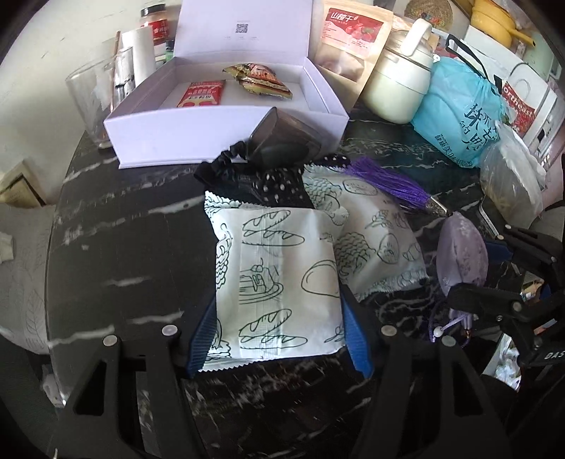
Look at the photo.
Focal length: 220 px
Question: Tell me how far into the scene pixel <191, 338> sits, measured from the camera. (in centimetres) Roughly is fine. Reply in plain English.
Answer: Seen from the camera, pixel <191, 338> lies at a depth of 7 cm.

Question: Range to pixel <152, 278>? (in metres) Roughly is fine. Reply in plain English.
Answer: Pixel <152, 278> is at a depth of 0.13 m.

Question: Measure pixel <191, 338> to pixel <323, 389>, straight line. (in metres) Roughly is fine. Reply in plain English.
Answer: The segment joining pixel <191, 338> and pixel <323, 389> has a length of 0.09 m.

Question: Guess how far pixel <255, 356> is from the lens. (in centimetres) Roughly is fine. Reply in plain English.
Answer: Seen from the camera, pixel <255, 356> lies at a depth of 9 cm.

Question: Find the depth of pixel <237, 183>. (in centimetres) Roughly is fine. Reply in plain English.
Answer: Pixel <237, 183> appears at a camera distance of 17 cm.

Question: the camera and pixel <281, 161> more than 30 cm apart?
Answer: No.

